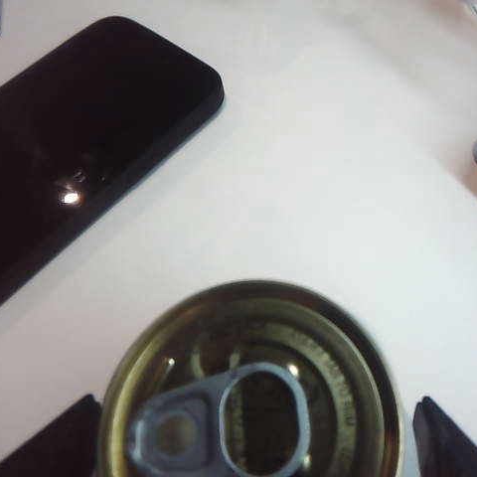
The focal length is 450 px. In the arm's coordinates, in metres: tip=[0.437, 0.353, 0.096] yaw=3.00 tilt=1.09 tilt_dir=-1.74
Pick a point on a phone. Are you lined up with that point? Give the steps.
Phone: at (89, 118)
Going straight down, the gripper lands at: (259, 412)
Gap right in the picture ≈ -0.084 m
Gap up in the picture ≈ 0.125 m
Picture right, in the arm's axes = (cos(yaw), sin(yaw)) = (cos(3.00), sin(3.00)) = (-0.990, 0.141)
Picture up, in the arm's axes = (-sin(yaw), cos(yaw)) = (-0.141, -0.990)
Move = gap right × picture right + gap up × picture up = -0.084 × (-0.990, 0.141) + 0.125 × (-0.141, -0.990) = (0.066, -0.136) m
New position = tip + move = (0.437, 0.353) + (0.066, -0.136) = (0.503, 0.217) m
Distance to move = √(0.066² + (-0.136)²) = 0.151 m
Lined up (within 0.02 m)? 0.151 ≥ 0.02, so no
